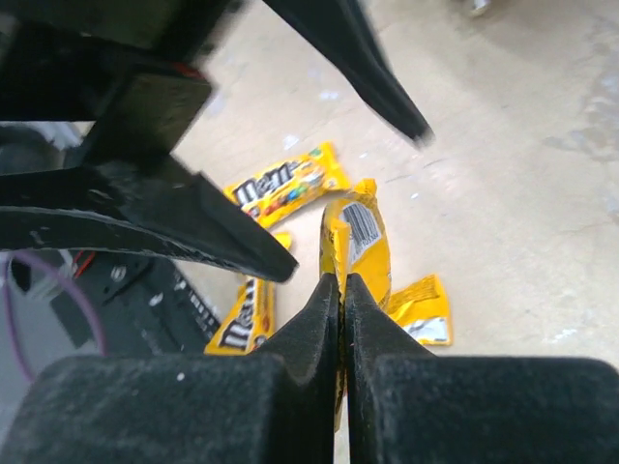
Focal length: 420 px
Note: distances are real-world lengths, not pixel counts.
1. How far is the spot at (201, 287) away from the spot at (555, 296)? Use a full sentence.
The actual distance between the spot at (201, 287) and the spot at (555, 296) is close to 0.345 meters.
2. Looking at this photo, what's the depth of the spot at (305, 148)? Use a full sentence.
The spot at (305, 148) sits 0.464 meters from the camera.
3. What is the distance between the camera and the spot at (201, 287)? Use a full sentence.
The spot at (201, 287) appears at a camera distance of 0.445 meters.
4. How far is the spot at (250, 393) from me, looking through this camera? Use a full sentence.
The spot at (250, 393) appears at a camera distance of 0.033 meters.
